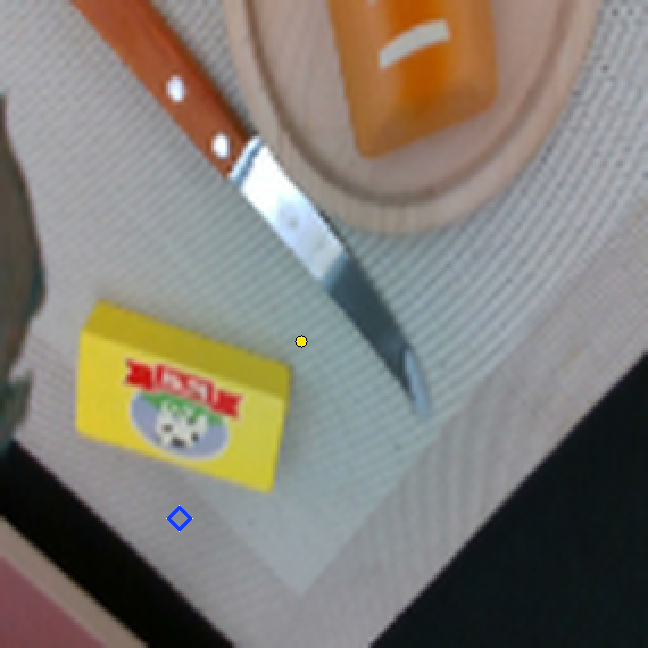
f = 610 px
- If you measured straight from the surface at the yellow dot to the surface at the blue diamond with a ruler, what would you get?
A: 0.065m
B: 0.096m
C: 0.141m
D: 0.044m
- B
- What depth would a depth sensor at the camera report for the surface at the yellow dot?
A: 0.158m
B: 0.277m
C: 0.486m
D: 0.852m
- B
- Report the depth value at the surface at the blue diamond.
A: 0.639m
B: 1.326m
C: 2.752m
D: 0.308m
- D
